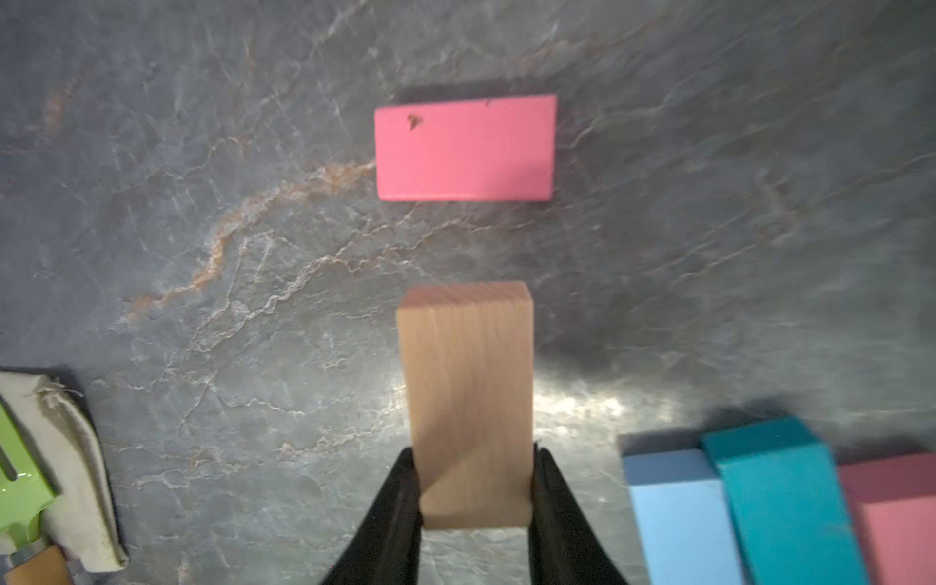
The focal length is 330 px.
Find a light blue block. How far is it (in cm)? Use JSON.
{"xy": [674, 511], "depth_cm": 11.4}
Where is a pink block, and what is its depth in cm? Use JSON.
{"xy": [465, 148], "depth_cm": 10.7}
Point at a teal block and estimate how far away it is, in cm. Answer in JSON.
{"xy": [779, 496], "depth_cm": 10.5}
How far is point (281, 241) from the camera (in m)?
0.15
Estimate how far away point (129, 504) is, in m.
0.21
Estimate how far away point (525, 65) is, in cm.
11.2
